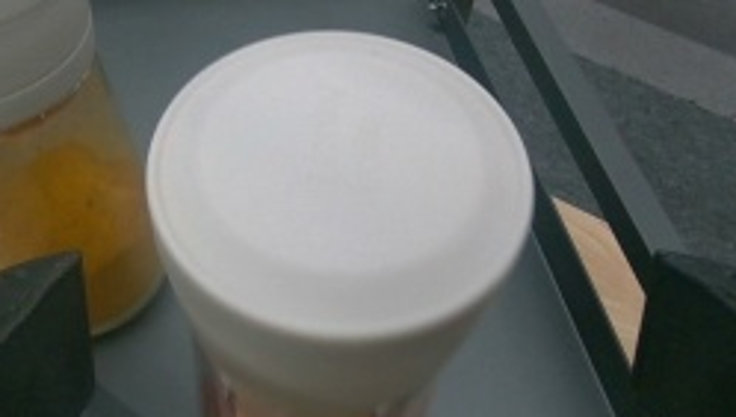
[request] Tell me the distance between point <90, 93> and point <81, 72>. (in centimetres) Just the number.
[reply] 0.8
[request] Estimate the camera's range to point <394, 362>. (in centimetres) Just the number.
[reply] 9.6
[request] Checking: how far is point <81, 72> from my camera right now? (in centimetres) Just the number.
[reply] 13.8
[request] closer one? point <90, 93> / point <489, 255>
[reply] point <489, 255>
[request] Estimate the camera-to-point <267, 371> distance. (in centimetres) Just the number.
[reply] 9.9
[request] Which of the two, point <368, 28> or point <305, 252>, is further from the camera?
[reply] point <368, 28>
